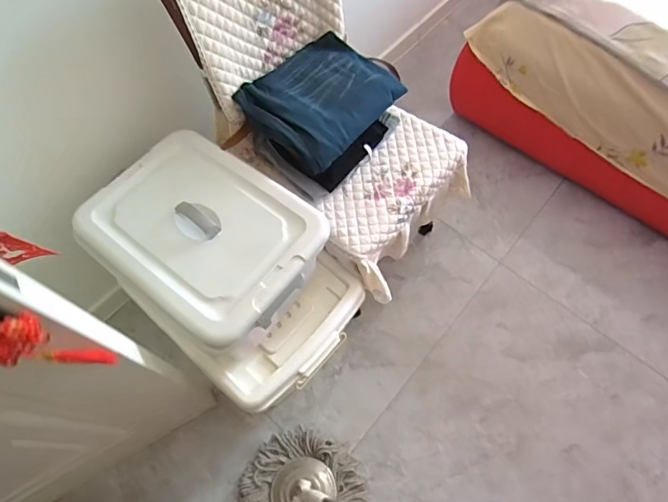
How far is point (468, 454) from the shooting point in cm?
119.4

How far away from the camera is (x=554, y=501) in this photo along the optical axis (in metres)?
1.14

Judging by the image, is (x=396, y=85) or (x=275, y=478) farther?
(x=275, y=478)

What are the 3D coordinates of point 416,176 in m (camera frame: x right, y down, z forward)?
(0.192, -0.173, 1.057)

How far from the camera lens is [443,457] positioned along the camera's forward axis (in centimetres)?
119.3

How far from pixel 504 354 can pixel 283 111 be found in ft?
3.00

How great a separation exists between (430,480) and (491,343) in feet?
1.35

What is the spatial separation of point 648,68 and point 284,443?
4.355 feet

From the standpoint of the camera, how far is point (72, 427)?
2.923 feet

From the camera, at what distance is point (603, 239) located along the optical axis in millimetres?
1449

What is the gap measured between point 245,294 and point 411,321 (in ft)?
2.27

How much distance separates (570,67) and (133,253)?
3.951ft

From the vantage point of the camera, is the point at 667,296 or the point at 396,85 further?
the point at 667,296

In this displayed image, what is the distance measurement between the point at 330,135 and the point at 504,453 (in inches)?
36.54

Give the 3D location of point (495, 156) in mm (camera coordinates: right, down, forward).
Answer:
(553, -324, 1555)

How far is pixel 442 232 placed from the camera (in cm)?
146.9

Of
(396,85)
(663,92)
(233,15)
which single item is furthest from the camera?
(663,92)

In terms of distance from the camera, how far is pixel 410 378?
49.99 inches

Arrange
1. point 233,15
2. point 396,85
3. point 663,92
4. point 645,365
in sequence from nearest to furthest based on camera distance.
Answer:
point 233,15, point 396,85, point 663,92, point 645,365

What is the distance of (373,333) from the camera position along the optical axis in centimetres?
134.5

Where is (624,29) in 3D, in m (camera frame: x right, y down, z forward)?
(0.733, -0.557, 1.149)

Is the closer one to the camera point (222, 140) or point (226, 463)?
point (222, 140)

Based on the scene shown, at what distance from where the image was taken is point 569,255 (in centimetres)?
145.1
